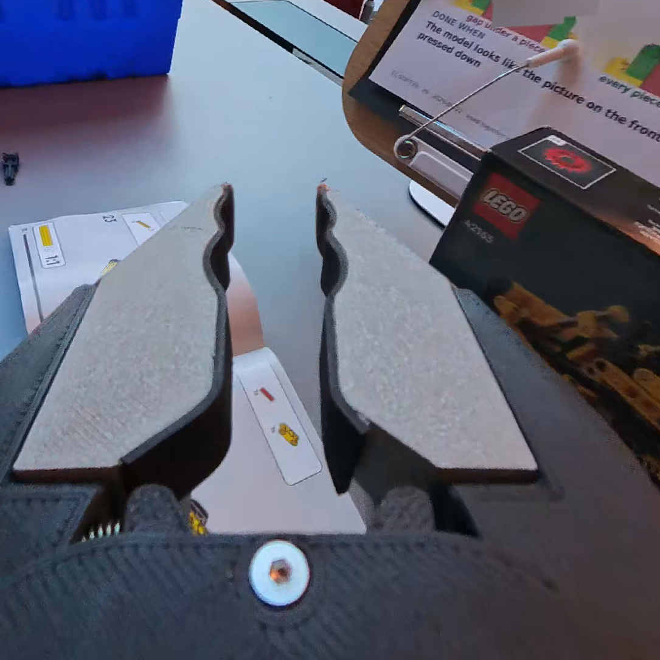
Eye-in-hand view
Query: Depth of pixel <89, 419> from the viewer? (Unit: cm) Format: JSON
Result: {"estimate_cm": 7.0}
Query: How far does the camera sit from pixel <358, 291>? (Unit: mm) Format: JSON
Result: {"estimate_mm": 95}
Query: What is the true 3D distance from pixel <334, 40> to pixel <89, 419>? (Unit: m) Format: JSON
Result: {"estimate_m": 0.593}
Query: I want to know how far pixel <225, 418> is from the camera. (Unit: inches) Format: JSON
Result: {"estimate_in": 3.2}
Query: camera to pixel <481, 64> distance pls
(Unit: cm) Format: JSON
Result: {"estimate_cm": 25.5}
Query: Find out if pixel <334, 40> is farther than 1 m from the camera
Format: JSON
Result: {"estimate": false}
